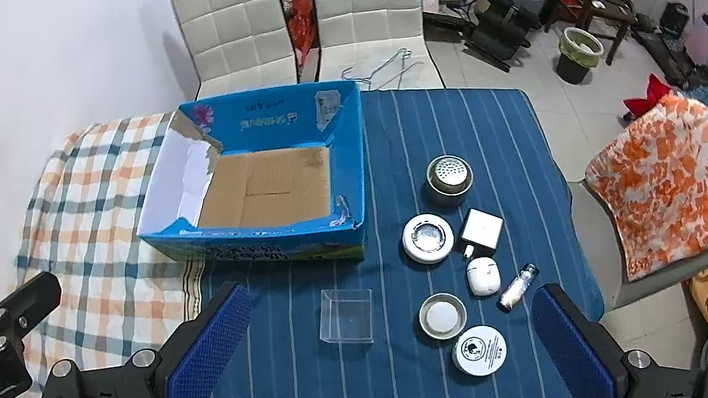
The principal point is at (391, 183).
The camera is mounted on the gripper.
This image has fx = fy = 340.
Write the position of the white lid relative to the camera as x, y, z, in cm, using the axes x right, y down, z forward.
[11.8, 20.6, 38.4]
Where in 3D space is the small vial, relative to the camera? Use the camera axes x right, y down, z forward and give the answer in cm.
[19.0, 14.1, 44.7]
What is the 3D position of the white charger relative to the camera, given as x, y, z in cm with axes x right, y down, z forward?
[14.1, 5.7, 47.8]
